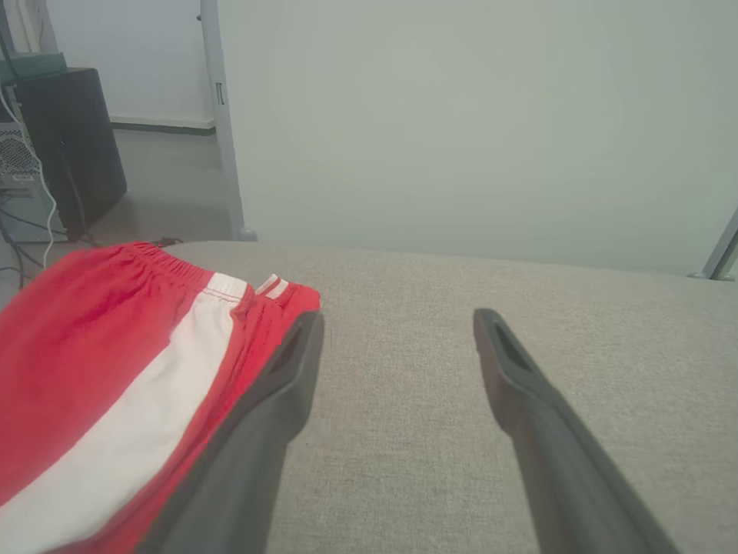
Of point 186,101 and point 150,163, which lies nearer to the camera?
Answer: point 150,163
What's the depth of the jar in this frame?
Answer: not found
